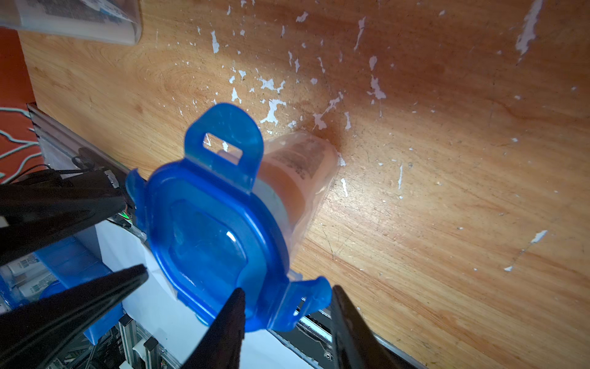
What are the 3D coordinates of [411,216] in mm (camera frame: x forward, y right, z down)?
(194, 115, 32)

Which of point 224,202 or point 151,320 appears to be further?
point 151,320

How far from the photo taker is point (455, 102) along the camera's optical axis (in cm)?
15.5

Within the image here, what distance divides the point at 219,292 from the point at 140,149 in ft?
1.074

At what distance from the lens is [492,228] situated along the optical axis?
0.169 m

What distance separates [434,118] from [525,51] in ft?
0.188

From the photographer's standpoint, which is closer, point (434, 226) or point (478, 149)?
point (478, 149)

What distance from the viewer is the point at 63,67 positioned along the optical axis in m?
0.367

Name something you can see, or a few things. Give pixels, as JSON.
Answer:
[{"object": "cup", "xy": [300, 179]}]

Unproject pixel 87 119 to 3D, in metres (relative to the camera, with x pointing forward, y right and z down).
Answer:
(0.385, -0.376, -0.105)

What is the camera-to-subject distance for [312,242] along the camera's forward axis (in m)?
0.250

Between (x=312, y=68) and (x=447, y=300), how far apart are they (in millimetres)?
247

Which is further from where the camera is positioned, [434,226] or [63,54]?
[63,54]

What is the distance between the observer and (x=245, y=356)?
0.404 m

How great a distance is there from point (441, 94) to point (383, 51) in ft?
0.178

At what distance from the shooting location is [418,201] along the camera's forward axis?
0.613 feet

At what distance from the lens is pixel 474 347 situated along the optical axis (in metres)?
0.206

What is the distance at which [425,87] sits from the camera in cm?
16.0
